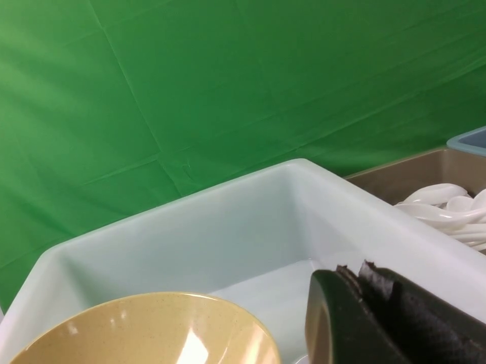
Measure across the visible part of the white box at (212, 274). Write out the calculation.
Real span ≈ 44.5 cm
Opposite edges: (8, 310), (445, 235)
Span in pixels = √((445 - 8)² + (310 - 235)²) = 443 px
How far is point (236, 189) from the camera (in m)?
0.650
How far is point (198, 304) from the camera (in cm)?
44.5
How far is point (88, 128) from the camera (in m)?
0.672
